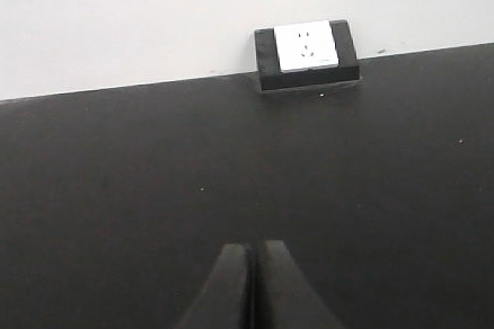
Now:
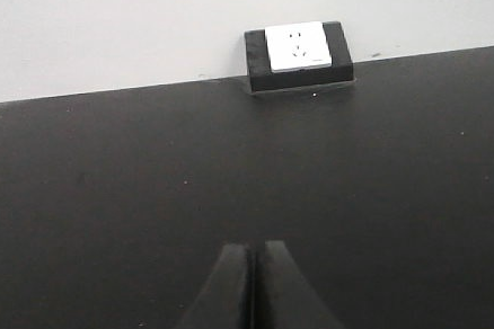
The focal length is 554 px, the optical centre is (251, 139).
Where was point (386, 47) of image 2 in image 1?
[391, 44]
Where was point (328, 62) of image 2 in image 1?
[335, 62]
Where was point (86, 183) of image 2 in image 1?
[109, 186]
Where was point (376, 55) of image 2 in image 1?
[381, 52]
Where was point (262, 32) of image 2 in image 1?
[271, 31]
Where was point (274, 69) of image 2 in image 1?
[283, 69]
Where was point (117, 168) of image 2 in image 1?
[137, 171]
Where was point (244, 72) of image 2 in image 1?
[254, 69]
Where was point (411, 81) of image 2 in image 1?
[414, 81]
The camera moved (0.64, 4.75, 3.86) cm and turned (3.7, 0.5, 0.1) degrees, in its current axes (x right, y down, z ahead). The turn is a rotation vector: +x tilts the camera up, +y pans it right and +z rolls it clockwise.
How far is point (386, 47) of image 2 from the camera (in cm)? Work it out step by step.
Match in image 1: (391, 44)
Lens distortion: small
Corrected for the turn = (391, 44) rotated by (-3.7, -0.5, -0.1) degrees = (385, 80)
Parallax in y = 80 - 47 = 33 px
Pixels from centre = 80 - 139 = -59 px
Depth = (focal length · move down - pixels from centre · move ahead) / parallax = (554 · 4.75 - (-59) · 3.86) / 33 = (2631.5 - (-227.74)) / 33 = 2859.24 / 33 = 86.6 cm
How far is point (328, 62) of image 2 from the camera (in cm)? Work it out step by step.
Match in image 1: (335, 62)
Lens distortion: small
Corrected for the turn = (335, 62) rotated by (-3.7, -0.5, -0.1) degrees = (329, 98)
Parallax in y = 98 - 62 = 36 px
Pixels from centre = 98 - 139 = -41 px
Depth = (focal length · move down - pixels from centre · move ahead) / parallax = (554 · 4.75 - (-41) · 3.86) / 36 = (2631.5 - (-158.26)) / 36 = 2789.76 / 36 = 77.5 cm
